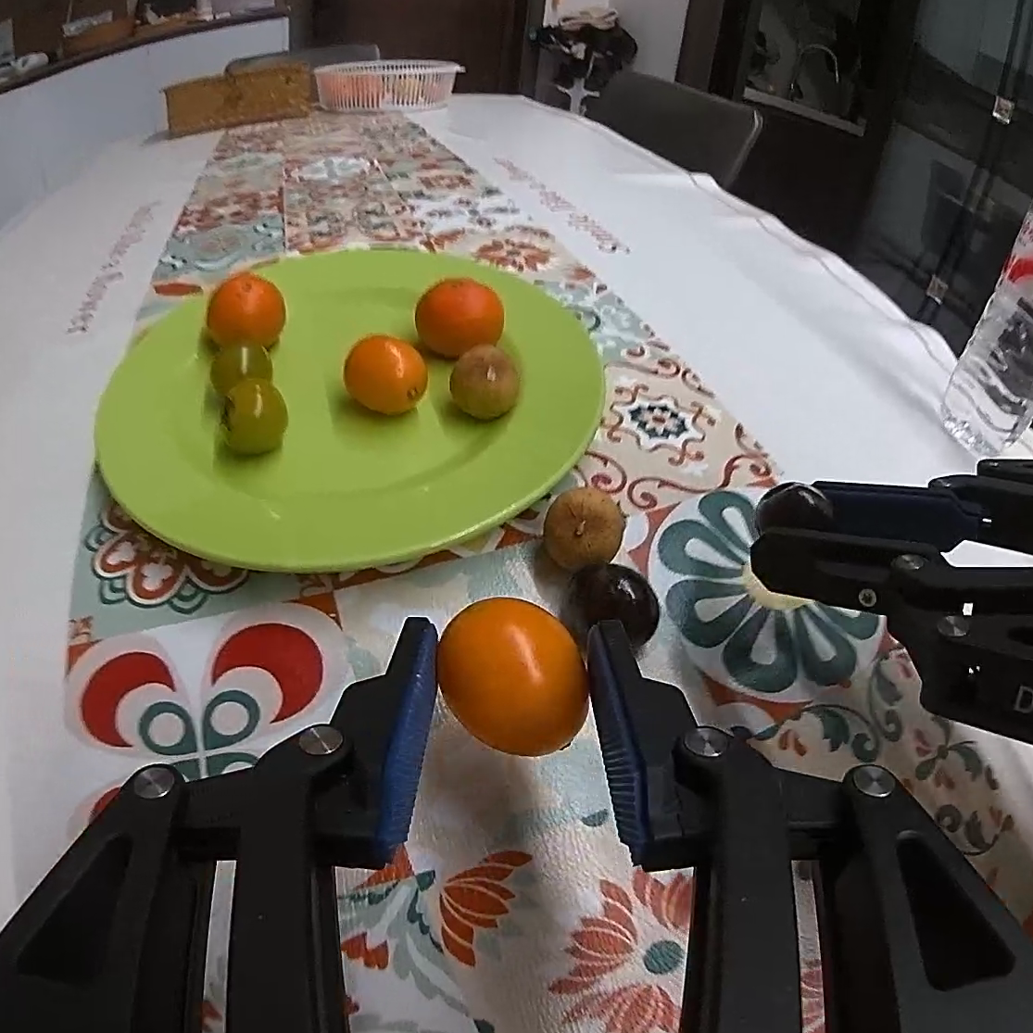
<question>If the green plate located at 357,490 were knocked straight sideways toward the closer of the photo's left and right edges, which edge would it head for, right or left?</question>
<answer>left</answer>
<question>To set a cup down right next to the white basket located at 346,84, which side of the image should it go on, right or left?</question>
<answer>left</answer>
